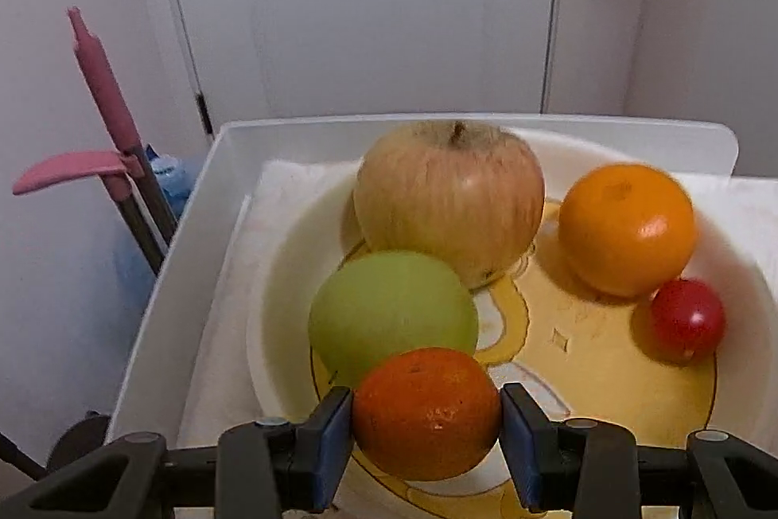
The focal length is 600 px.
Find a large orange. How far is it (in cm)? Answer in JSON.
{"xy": [628, 228], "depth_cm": 21.8}
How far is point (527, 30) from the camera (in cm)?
112.9
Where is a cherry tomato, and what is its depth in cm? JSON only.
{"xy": [686, 311], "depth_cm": 20.9}
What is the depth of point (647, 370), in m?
0.219
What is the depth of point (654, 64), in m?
1.062
